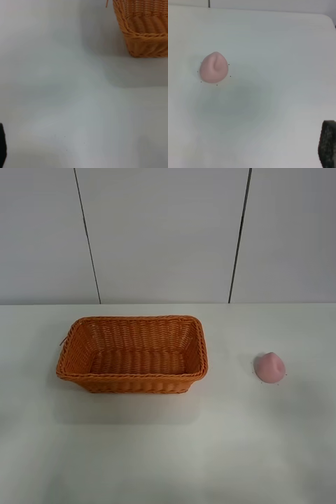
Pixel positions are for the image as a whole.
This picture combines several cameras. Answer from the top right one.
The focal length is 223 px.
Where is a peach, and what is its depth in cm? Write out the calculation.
Position in the image: (214, 67)
Opposite edges: (200, 77), (226, 60)
Apparent size = √((226 - 200)² + (77 - 60)²) = 31 px
Actual size ≈ 6.6 cm
Depth = focal length · actual size / apparent size = 223 · 6.6 / 31 = 47.5 cm
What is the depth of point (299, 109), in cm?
42.9
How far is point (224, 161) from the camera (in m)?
0.370
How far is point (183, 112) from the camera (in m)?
0.437
